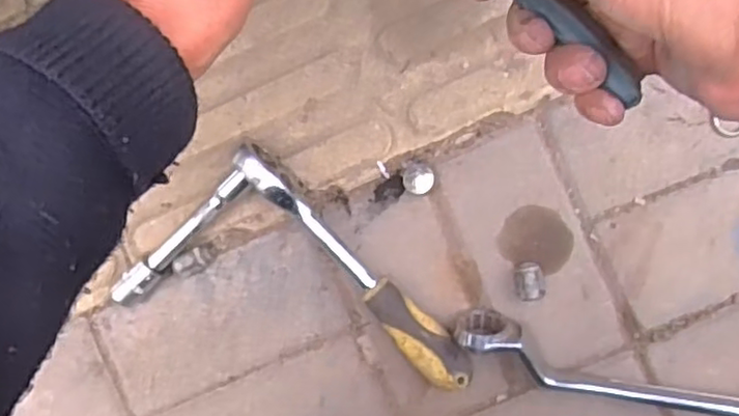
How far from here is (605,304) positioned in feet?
1.723

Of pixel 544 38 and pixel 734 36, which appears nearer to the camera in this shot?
pixel 734 36

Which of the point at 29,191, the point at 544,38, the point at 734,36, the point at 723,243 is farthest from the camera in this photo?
the point at 723,243

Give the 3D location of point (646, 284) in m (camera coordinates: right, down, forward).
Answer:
(0.217, 0.060, 0.521)

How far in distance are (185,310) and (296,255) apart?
10.3 cm

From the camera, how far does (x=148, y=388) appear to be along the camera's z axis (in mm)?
578

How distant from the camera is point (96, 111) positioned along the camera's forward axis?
8.30 inches

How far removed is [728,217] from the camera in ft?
1.670

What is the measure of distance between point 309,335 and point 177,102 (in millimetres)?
354

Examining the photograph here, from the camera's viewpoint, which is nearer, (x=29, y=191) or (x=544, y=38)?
(x=29, y=191)

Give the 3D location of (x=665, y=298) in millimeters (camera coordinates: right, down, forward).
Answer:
(232, 71, 519)

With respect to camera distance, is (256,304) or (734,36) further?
(256,304)

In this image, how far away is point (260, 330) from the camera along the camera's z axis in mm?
563

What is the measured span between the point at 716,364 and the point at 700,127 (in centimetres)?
18.5

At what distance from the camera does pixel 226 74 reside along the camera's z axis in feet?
1.845

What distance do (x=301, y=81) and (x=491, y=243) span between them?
202 mm

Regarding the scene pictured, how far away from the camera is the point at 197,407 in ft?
1.872

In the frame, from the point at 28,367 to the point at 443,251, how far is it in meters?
0.358

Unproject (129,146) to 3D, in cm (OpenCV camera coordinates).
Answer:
(-7.7, -2.0, 22.3)

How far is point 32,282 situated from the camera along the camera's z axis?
0.210 meters

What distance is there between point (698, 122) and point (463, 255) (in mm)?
210

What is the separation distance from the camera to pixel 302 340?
559mm

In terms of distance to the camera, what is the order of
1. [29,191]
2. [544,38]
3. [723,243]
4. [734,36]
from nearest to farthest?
[734,36] → [29,191] → [544,38] → [723,243]
